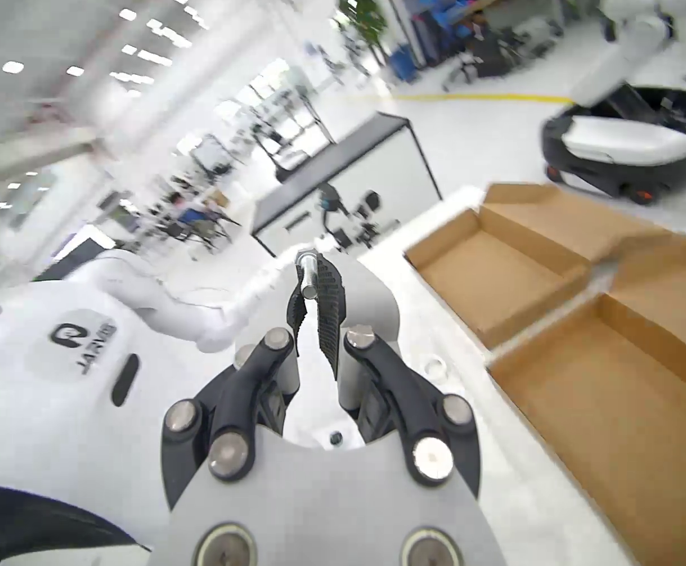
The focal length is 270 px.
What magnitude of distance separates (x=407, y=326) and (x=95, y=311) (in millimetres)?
560

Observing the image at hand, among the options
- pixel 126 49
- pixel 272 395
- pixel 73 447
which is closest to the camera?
pixel 272 395

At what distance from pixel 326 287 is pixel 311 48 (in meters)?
6.63

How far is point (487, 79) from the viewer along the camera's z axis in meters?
3.08

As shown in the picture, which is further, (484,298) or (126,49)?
(126,49)

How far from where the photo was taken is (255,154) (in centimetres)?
499.0

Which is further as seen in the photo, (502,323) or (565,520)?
(502,323)

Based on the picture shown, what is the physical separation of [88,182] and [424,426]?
715.4 cm

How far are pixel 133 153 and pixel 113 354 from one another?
6.85 metres

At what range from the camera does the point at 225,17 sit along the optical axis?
14.342 ft

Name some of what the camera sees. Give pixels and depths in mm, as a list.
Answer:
- dark logo (80,340): 275 mm

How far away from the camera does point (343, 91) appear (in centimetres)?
497.6

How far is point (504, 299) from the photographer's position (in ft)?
1.81

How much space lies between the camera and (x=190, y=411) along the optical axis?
6.9 centimetres

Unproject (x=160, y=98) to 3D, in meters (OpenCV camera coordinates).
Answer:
(-3.533, -3.539, 4.790)

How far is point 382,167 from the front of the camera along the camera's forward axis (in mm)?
978

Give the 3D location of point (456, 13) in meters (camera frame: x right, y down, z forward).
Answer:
(1.495, -3.525, 3.227)

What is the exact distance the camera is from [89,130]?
15.775 feet
